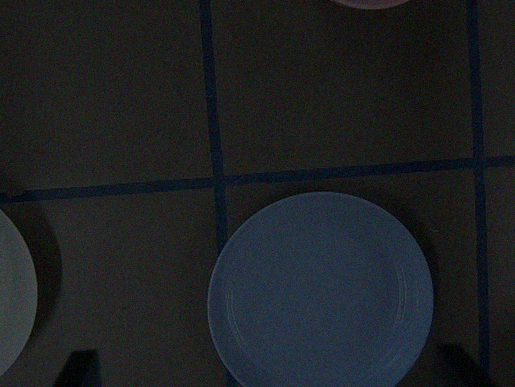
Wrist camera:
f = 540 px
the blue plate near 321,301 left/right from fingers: right 7.9cm
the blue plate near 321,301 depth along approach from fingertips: 33.0cm
